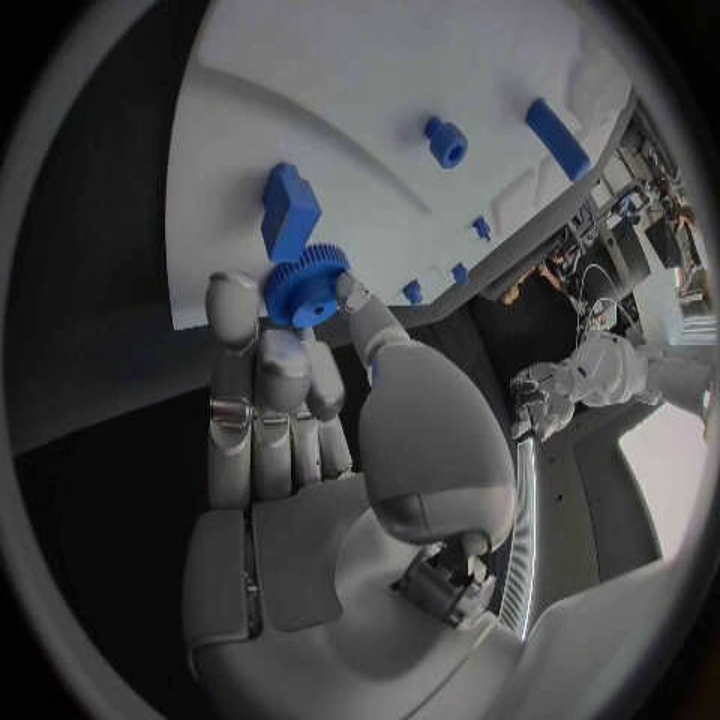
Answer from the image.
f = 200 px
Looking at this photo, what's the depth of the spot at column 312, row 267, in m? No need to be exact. 0.11 m
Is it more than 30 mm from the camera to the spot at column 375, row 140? Yes
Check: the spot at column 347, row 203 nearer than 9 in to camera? Yes
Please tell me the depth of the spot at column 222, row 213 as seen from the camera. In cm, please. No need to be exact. 6 cm
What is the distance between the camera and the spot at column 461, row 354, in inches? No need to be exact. 62 in
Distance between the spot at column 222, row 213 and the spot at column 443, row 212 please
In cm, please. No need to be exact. 14 cm
